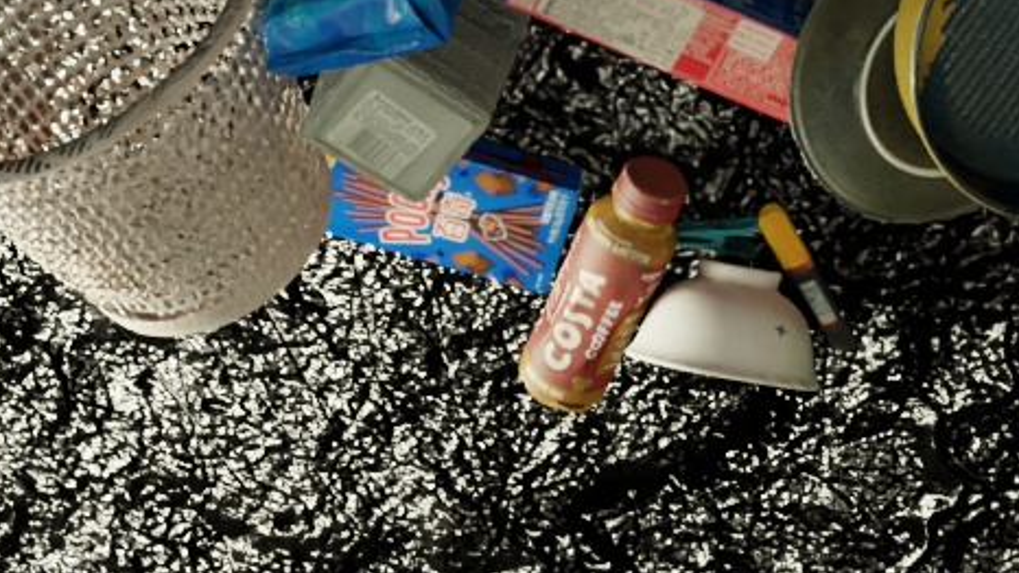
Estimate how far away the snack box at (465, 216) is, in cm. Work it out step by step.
Edge pixels: (333, 167), (570, 232)
Real span parallel to the image plane: about 14.8 cm
Span in pixels = sqrt((570 - 333)^2 + (232 - 167)^2) = 246 px
Focal length: about 2010 px
Distance = focal length * real span / span in pixels = 2010 * 14.8 / 246 = 120.9 cm
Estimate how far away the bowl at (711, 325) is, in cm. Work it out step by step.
Edge pixels: (629, 344), (820, 382)
Real span parallel to the image plane: about 11.7 cm
Span in pixels = sqrt((820 - 629)^2 + (382 - 344)^2) = 195 px
Distance = focal length * real span / span in pixels = 2010 * 11.7 / 195 = 120.6 cm
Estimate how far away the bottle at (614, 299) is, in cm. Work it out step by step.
Edge pixels: (667, 159), (545, 404)
Real span parallel to the image plane: about 16.5 cm
Span in pixels = sqrt((667 - 545)^2 + (404 - 159)^2) = 274 px
Distance = focal length * real span / span in pixels = 2010 * 16.5 / 274 = 121.0 cm
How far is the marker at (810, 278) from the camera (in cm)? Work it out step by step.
Edge pixels: (764, 205), (848, 351)
Real span parallel to the image plane: about 10.3 cm
Span in pixels = sqrt((848 - 764)^2 + (351 - 205)^2) = 168 px
Distance = focal length * real span / span in pixels = 2010 * 10.3 / 168 = 123.2 cm
